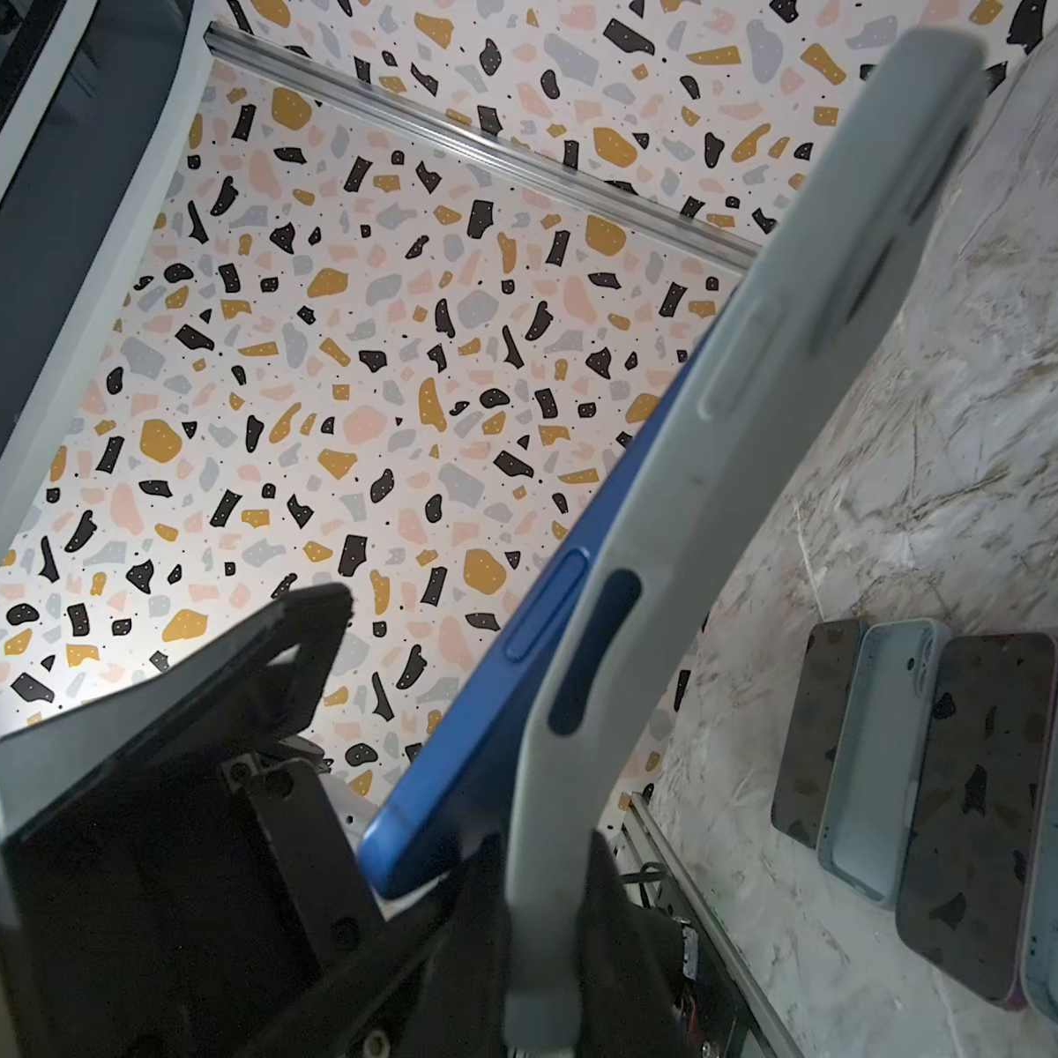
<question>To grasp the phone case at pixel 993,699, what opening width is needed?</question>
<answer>2.3 inches</answer>
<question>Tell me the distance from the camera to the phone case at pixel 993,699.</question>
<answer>11.3 inches</answer>
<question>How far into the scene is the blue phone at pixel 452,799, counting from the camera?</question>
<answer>3.5 inches</answer>
